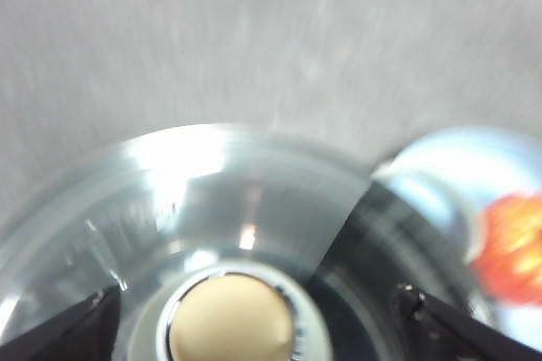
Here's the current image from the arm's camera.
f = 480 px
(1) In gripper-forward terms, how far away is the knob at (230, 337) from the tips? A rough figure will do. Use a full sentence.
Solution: In the pointing direction, the distance still to close between the jaws and the knob at (230, 337) is 1 centimeter.
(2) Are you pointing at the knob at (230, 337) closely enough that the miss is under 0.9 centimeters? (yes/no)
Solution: No.
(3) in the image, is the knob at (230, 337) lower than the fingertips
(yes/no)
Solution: Yes.
